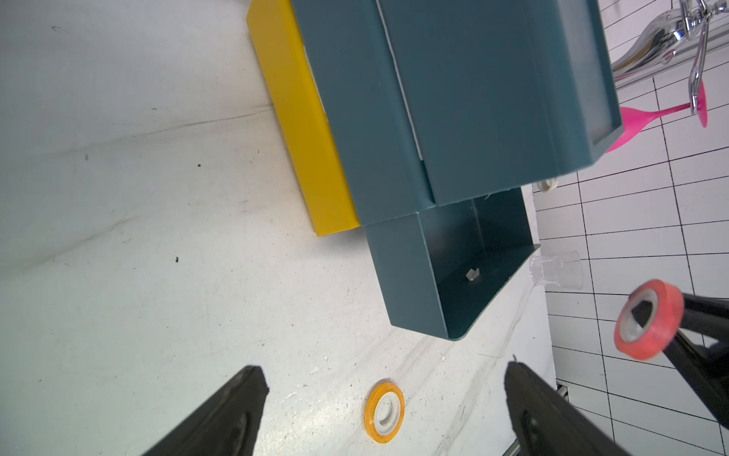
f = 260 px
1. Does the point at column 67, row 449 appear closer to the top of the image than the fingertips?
no
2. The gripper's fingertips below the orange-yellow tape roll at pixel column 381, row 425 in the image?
no
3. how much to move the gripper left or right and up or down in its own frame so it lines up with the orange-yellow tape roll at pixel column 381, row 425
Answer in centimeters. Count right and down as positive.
0.8, 23.1
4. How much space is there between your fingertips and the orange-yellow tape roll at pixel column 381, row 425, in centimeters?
25.3
